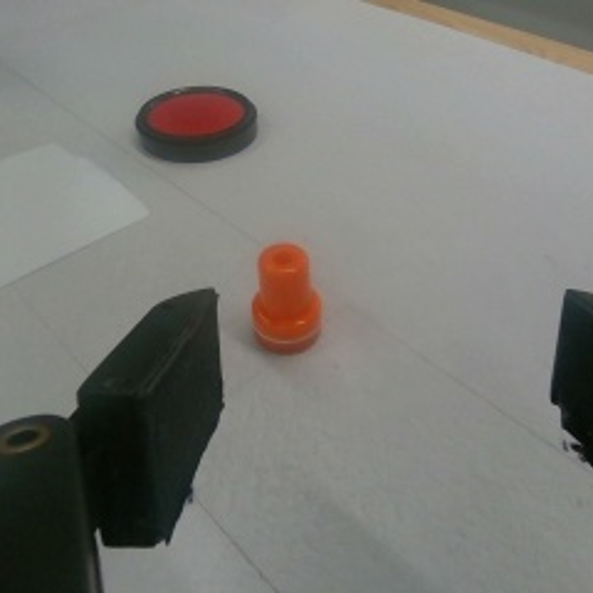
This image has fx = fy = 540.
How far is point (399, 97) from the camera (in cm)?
35.7
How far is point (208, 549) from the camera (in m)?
0.15
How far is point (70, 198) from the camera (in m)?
0.27
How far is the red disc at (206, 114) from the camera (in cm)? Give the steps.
True size ≈ 5.4 cm
Edges: (149, 114), (243, 114)
Size in pixels = 243 − 149 = 94 px
Depth = focal length × true size ÷ size in pixels = 540 × 5.4 ÷ 94 = 31.0 cm
